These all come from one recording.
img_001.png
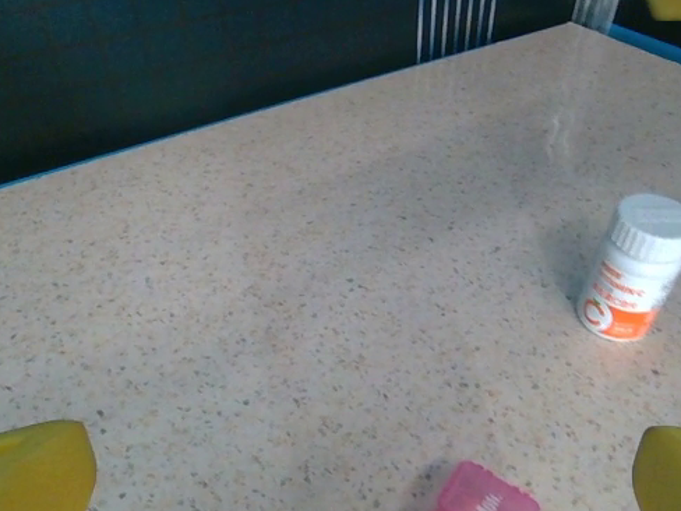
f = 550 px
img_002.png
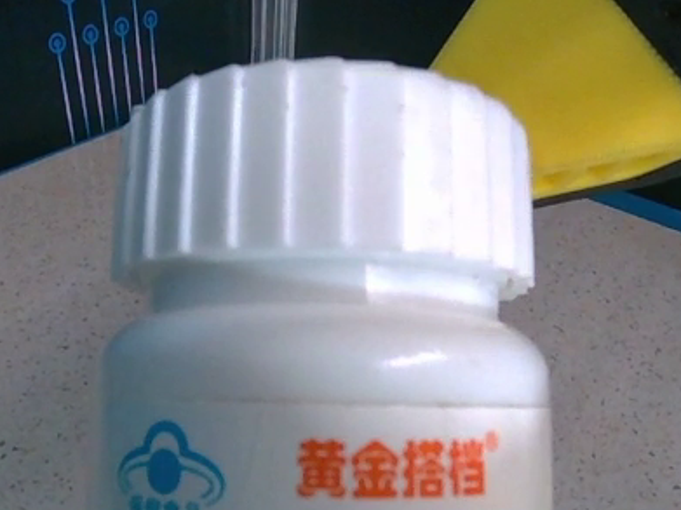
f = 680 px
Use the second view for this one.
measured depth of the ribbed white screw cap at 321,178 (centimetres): 5
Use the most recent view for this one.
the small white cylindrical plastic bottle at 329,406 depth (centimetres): 4
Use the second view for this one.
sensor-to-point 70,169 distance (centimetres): 59
